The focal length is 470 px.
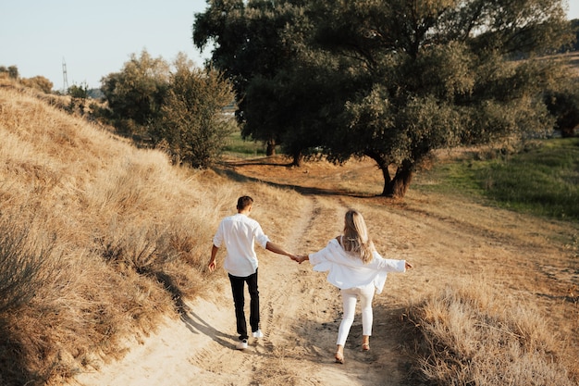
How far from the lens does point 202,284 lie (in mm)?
7594

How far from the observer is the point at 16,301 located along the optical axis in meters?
4.67

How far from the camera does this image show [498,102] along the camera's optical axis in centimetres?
2111

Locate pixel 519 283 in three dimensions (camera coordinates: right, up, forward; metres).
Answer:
(5.24, -2.06, 10.59)

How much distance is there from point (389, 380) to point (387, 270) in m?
1.36

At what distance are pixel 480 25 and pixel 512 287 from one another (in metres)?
14.9

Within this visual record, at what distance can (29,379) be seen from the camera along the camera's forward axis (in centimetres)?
423

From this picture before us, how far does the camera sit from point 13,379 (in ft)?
13.6

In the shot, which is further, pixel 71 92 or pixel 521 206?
pixel 71 92

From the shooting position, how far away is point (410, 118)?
742 inches

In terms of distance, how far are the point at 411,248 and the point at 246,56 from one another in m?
23.5

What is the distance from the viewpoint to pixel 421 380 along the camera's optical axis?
566 centimetres

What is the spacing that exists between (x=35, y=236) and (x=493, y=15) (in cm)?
2086

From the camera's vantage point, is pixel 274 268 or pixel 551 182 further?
pixel 551 182

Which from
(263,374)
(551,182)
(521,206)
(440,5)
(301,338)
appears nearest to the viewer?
(263,374)

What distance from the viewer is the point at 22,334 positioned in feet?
15.0

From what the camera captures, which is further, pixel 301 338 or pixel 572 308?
pixel 572 308

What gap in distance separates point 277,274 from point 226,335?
10.8 ft

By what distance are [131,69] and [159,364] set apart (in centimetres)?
3382

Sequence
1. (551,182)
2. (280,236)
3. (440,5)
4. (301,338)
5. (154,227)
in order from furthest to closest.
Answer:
(551,182) > (440,5) > (280,236) > (154,227) > (301,338)

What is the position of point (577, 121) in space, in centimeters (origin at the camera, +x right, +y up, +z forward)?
(3241, 801, 5231)

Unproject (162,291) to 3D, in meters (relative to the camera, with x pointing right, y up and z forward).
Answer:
(-1.86, -1.43, 6.80)

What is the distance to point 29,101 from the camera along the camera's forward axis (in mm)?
14180
